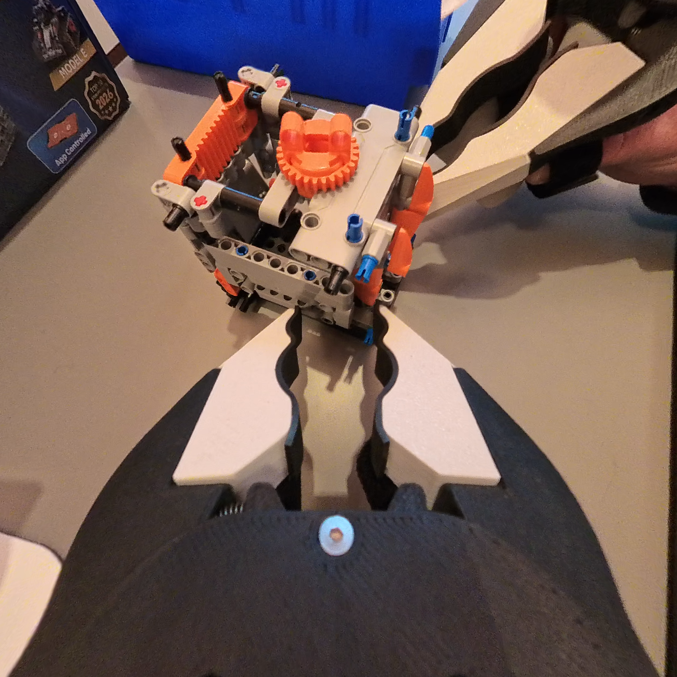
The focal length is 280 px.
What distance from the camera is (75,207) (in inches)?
8.56

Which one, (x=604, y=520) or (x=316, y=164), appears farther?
(x=604, y=520)

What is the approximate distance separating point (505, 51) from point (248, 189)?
0.13 meters

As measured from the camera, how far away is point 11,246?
206 mm

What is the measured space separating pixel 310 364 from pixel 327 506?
80 millimetres

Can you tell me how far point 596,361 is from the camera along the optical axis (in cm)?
18.2

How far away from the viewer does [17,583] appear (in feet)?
0.46

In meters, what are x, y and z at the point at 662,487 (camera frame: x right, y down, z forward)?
(0.181, 0.083, 0.159)

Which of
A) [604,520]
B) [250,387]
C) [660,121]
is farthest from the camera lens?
[604,520]

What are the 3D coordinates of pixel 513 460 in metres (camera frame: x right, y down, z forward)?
(0.040, 0.028, 0.065)

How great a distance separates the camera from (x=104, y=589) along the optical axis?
4.6 centimetres

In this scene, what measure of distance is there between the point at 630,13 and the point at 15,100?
327mm

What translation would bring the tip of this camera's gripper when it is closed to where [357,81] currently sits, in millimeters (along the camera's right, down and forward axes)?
(16, -197, 83)

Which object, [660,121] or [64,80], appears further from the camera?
[64,80]

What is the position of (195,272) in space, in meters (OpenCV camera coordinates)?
(-0.101, -0.047, 0.201)

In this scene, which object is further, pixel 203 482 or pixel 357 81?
pixel 357 81

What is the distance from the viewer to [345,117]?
3.86 inches

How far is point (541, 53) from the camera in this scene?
0.407 feet

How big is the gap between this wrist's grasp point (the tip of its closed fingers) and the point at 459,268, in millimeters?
107

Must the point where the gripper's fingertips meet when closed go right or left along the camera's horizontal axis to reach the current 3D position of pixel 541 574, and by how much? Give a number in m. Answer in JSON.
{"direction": "right", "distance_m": 0.032}

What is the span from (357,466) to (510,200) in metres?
0.23

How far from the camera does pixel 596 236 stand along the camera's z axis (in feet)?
0.70

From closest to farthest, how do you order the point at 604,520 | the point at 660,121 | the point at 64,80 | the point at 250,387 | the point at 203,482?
1. the point at 203,482
2. the point at 250,387
3. the point at 660,121
4. the point at 604,520
5. the point at 64,80

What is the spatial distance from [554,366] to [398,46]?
0.25 meters

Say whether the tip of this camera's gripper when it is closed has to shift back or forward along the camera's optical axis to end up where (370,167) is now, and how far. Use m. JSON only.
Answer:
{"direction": "back", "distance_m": 0.046}

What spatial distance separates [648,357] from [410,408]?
0.683ft

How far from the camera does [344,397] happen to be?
0.17 m
